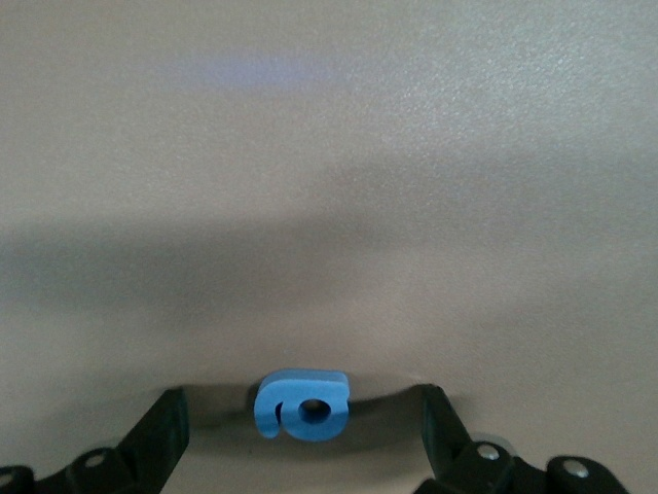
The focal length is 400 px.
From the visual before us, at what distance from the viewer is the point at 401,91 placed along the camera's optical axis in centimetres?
12.6

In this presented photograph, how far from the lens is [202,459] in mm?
151

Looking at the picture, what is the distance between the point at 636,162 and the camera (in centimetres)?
13.0

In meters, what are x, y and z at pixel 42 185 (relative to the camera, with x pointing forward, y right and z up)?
(0.132, -0.097, 0.021)

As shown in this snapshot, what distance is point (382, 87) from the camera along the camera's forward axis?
12.6 centimetres

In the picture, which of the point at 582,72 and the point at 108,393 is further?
the point at 108,393

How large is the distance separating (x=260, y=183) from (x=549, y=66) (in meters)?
0.099

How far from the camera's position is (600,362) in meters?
0.143

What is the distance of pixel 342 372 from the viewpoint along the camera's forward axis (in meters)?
0.144

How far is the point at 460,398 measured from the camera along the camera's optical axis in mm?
145

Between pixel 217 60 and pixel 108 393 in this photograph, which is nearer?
pixel 217 60

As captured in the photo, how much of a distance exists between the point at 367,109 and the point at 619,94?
81mm

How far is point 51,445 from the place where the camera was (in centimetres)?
15.0

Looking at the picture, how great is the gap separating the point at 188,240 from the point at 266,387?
57 mm

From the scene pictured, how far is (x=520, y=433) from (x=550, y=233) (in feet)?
0.249

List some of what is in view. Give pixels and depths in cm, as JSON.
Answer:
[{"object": "blue letter", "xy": [302, 407], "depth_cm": 14.3}]

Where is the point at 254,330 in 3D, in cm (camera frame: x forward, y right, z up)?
(14.1, -2.7, -2.9)

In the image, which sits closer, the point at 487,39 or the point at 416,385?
the point at 487,39
